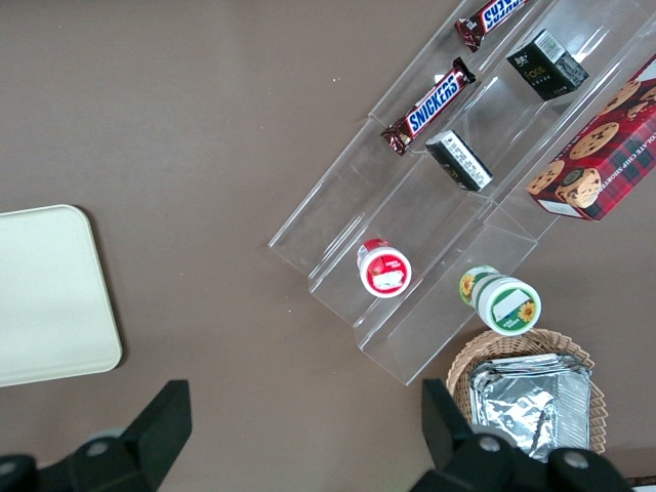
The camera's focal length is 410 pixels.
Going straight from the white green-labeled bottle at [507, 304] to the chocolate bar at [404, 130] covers 247 mm.
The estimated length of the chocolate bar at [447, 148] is 75 mm.
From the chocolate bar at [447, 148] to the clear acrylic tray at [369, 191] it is 193 mm.
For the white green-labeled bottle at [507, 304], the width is 50 mm.
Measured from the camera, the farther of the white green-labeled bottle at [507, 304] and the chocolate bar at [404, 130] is the chocolate bar.
